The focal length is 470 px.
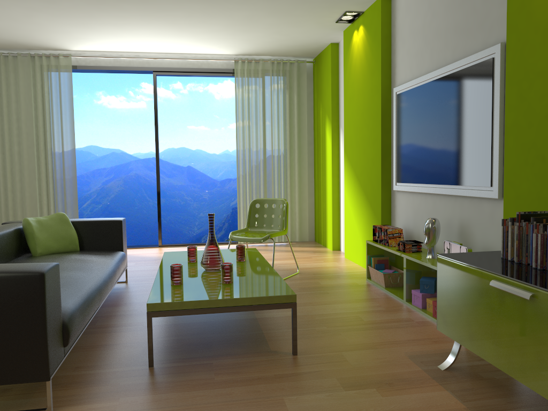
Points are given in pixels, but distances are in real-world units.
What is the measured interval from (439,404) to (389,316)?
1.29 metres

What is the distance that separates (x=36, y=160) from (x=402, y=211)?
4.71 m

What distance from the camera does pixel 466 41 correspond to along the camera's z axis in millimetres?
3241

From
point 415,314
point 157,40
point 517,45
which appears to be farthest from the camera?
point 157,40

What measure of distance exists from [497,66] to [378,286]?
2076mm

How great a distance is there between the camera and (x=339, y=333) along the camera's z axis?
118 inches

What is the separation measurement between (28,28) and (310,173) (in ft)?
12.9

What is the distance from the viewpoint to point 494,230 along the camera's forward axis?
2.99 m

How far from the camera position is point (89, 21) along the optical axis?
16.4ft

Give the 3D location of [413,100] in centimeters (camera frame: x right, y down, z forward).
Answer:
(117, -88, 395)

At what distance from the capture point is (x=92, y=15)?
4.80 metres

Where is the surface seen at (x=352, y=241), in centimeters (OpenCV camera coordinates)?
(89, 41, 536)

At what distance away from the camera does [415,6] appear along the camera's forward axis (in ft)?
12.9

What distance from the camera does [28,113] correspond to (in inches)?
241

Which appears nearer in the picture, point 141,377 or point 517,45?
point 141,377

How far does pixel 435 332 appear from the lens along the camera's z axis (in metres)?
2.99

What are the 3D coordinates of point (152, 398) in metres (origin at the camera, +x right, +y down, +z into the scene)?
(-0.56, 0.88, 2.17)

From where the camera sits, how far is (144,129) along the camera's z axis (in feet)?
40.7

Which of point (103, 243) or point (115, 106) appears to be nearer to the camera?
point (103, 243)

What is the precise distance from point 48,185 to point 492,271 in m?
5.70

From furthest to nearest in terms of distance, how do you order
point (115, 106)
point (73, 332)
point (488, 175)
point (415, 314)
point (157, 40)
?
point (115, 106) → point (157, 40) → point (415, 314) → point (488, 175) → point (73, 332)

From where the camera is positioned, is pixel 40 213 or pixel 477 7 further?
pixel 40 213

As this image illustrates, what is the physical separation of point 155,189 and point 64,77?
21.5ft
